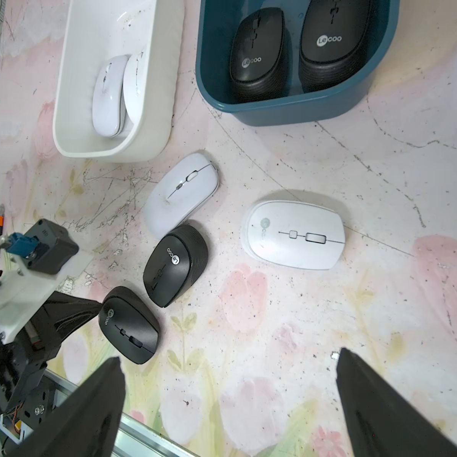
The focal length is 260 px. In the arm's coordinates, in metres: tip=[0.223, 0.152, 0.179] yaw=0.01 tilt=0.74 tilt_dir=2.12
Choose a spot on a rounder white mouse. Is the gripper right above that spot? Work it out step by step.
Rounder white mouse: at (293, 233)
Going straight down, the gripper lands at: (304, 308)
Error right in the picture ≈ -0.001 m
Error up in the picture ≈ 0.064 m
Picture right, in the arm's axes = (cos(yaw), sin(yaw)) = (cos(0.01), sin(0.01)) = (1.000, 0.010)
Picture up, in the arm's axes = (-sin(yaw), cos(yaw)) = (-0.010, 1.000)
Move = error right × picture right + error up × picture up = -0.001 × (1.000, 0.010) + 0.064 × (-0.010, 1.000) = (-0.002, 0.064) m
Goal = tip + move = (0.223, 0.152) + (-0.002, 0.064) = (0.221, 0.216) m
Length of the move = √((-0.002)² + 0.064²) = 0.064 m
Lined up (within 0.02 m)? 0.064 ≥ 0.02, so no
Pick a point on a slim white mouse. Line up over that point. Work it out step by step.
Slim white mouse: at (182, 194)
Going straight down, the gripper lands at: (304, 308)
Error right in the picture ≈ -0.124 m
Error up in the picture ≈ 0.111 m
Picture right, in the arm's axes = (cos(yaw), sin(yaw)) = (cos(0.01), sin(0.01)) = (1.000, 0.010)
Picture up, in the arm's axes = (-sin(yaw), cos(yaw)) = (-0.010, 1.000)
Move = error right × picture right + error up × picture up = -0.124 × (1.000, 0.010) + 0.111 × (-0.010, 1.000) = (-0.125, 0.110) m
Goal = tip + move = (0.223, 0.152) + (-0.125, 0.110) = (0.098, 0.262) m
Length of the move = √((-0.125)² + 0.110²) = 0.167 m
Lined up before moving (within 0.02 m)? 0.167 ≥ 0.02, so no
